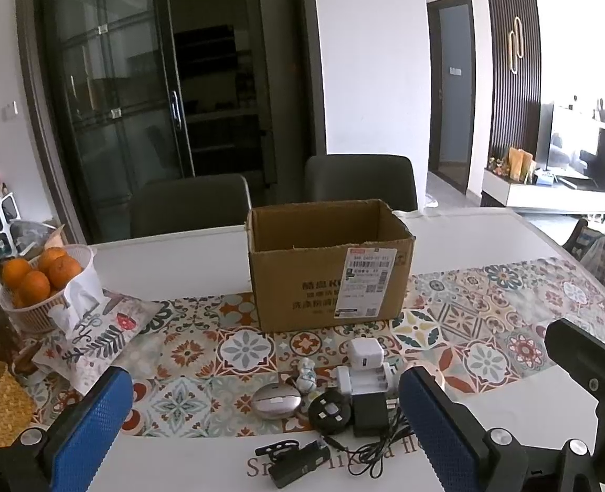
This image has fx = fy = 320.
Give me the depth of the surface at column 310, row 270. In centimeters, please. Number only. 43.9
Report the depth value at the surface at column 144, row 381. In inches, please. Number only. 16.1
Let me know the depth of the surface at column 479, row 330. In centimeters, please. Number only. 48.4
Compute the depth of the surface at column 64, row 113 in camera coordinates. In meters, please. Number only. 1.346
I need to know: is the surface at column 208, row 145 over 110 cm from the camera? Yep
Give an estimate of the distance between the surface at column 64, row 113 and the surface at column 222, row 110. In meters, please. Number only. 0.935
